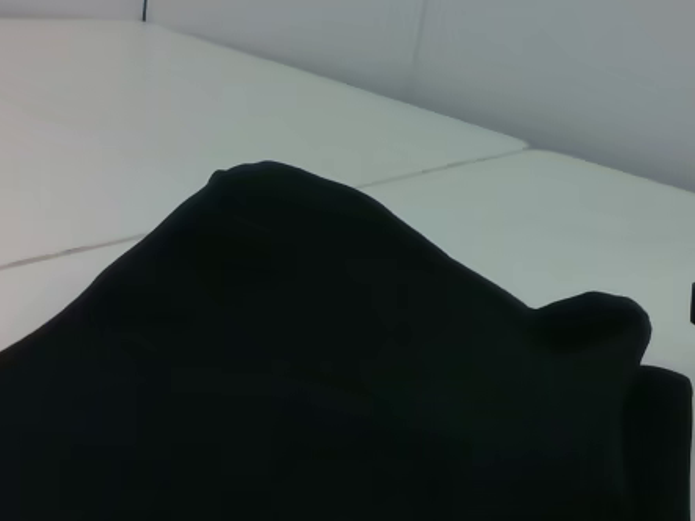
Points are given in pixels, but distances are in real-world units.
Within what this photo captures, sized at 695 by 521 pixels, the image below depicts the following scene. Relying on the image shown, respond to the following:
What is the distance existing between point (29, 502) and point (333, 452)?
0.340 feet

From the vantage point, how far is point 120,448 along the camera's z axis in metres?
0.330

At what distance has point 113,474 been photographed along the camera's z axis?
318mm

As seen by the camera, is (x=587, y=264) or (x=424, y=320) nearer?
(x=424, y=320)

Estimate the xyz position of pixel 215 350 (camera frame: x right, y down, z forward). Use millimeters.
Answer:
(-53, 37, 389)

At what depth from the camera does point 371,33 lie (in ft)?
3.362

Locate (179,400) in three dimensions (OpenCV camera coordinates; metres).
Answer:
(-0.062, 0.052, 0.357)

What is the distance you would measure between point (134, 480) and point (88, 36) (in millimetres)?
819

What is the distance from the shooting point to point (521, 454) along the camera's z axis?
36.3cm

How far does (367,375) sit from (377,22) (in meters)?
0.694

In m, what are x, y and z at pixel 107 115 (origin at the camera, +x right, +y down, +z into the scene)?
(-0.189, -0.115, 0.756)

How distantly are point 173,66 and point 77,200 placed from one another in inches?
16.83

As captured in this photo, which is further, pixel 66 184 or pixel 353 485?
pixel 66 184

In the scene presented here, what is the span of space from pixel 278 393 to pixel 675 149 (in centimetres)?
62.4

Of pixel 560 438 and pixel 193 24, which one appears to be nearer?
pixel 560 438

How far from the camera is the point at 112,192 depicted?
0.594 m

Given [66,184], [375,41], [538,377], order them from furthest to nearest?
[375,41] → [66,184] → [538,377]

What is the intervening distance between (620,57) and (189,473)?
690mm

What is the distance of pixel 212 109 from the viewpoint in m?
0.837

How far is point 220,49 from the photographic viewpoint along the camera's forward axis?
3.628 ft

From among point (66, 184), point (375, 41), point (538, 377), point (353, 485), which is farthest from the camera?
point (375, 41)

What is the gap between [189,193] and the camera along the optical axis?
61.6 cm

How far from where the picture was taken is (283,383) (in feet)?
1.237
